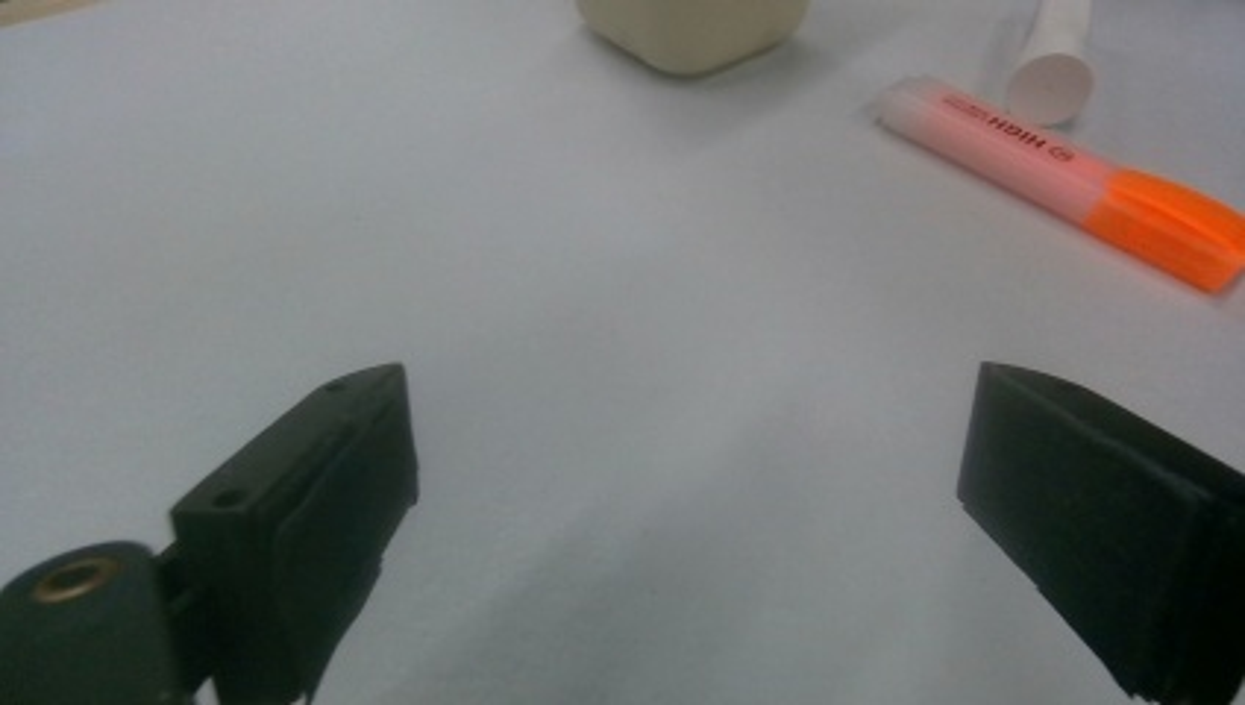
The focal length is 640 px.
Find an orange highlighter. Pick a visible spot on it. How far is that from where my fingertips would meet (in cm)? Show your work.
Where the fingertips would meet: at (677, 395), depth ≈ 11.4 cm
Orange highlighter: at (1152, 215), depth ≈ 18.6 cm
Forward = object depth − fingertip depth = 18.6 − 11.4 = 7.2 cm
Right of the fingertips ≈ 14.7 cm
Down from the fingertips ≈ -4.8 cm
Total distance = √(forward² + right² + down²) = √(7.2² + 14.7² + (-4.8)²) = 17.1 cm
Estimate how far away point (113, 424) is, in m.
0.16
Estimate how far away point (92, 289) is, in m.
0.19
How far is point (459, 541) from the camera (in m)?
0.14
